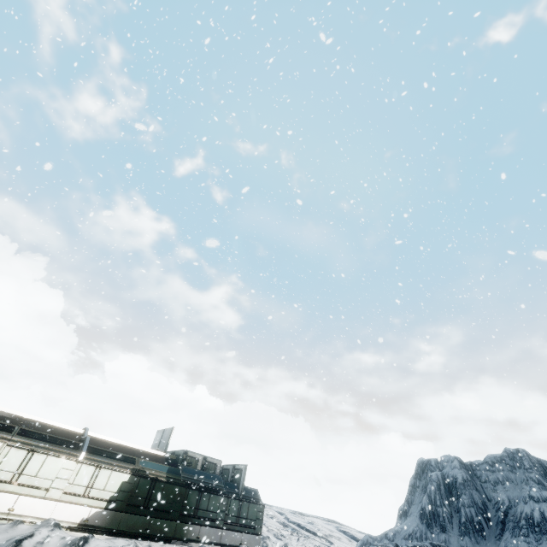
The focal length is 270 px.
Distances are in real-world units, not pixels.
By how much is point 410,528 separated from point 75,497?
98.4ft

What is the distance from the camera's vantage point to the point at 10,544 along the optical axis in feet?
34.5

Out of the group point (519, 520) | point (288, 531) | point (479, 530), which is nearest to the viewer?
point (519, 520)

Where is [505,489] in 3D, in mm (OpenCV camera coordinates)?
(22112, 20565, 26062)

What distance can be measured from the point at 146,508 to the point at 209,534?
16.4 ft

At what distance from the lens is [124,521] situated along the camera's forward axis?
1595cm

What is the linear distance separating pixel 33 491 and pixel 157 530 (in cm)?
741

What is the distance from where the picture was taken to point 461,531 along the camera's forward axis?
23984 mm

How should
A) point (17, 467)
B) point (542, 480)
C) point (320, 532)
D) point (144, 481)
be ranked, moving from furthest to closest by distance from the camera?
point (320, 532)
point (542, 480)
point (144, 481)
point (17, 467)

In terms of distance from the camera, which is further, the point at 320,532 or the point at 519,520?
the point at 320,532

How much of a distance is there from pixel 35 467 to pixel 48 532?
404 centimetres

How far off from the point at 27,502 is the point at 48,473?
4.20ft

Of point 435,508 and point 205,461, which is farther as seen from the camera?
point 435,508

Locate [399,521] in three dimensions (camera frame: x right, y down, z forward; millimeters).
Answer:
(14210, 27986, 30828)

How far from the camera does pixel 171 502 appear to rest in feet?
58.5

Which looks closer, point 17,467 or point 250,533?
point 17,467

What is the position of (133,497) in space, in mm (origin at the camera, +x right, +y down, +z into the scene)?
(-8534, 13702, 16703)

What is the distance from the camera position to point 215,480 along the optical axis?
20.2 metres

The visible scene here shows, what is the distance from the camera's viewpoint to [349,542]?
38.5m

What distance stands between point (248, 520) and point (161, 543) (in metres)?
6.60

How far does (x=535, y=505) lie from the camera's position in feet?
69.1

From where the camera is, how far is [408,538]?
25.9m

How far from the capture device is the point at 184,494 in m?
18.5
